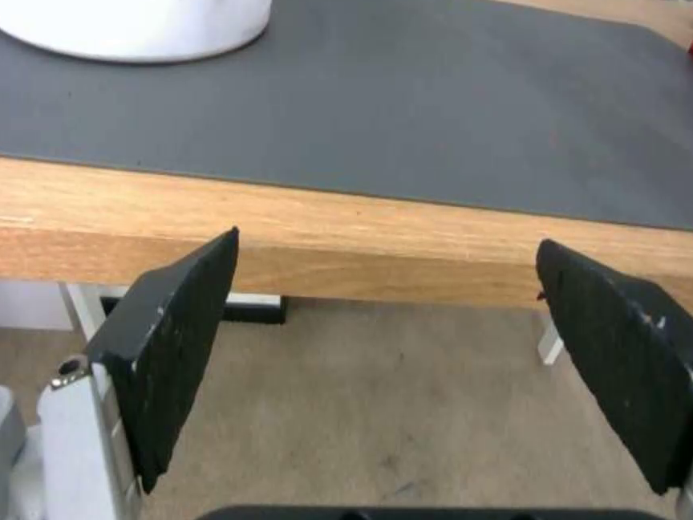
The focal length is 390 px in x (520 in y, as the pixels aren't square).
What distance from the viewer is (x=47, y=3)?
216 millimetres

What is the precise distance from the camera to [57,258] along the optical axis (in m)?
0.156

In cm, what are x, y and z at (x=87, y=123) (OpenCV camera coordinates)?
(-12.9, -5.1, 19.5)

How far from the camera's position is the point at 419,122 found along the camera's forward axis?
24.3 centimetres

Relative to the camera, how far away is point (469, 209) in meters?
0.190

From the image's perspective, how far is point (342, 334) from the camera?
3.404ft

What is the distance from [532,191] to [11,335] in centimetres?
124.0

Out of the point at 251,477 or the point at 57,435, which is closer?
the point at 57,435

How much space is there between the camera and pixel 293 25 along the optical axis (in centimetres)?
33.0

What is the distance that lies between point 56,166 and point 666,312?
0.222 metres

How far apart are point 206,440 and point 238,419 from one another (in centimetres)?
7.1

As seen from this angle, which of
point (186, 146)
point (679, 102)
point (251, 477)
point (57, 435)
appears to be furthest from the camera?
point (251, 477)

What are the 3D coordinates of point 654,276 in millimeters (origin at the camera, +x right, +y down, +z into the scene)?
(141, 6, 174)

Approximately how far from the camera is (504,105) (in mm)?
277

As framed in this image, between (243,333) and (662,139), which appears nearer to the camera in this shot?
(662,139)

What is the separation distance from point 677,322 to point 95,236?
18.4cm

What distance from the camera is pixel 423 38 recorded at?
1.150 feet

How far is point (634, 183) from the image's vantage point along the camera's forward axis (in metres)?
0.227

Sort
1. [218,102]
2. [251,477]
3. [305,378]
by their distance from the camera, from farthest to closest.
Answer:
1. [305,378]
2. [251,477]
3. [218,102]

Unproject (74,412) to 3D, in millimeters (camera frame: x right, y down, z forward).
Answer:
(-47, 20, 69)

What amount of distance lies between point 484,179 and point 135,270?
0.171m

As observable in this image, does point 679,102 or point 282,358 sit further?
point 282,358

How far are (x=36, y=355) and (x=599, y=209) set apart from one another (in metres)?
1.196
